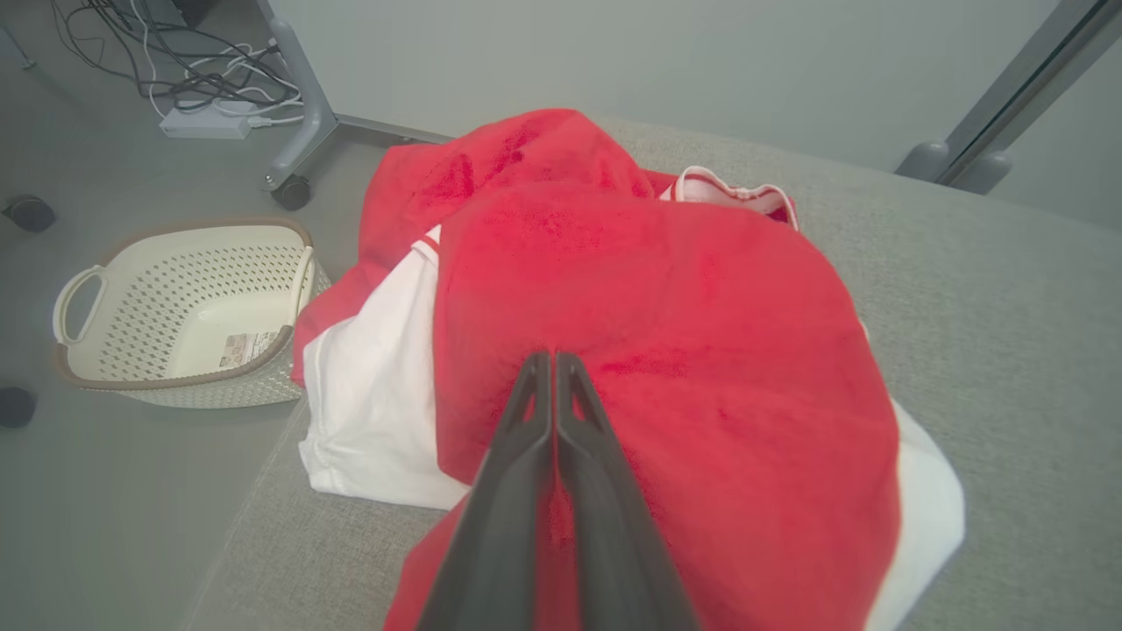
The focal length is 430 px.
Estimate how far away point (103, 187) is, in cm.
80.9
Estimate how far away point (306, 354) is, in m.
0.210
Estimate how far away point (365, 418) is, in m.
0.182
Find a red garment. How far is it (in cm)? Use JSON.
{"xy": [691, 296], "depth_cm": 15.4}
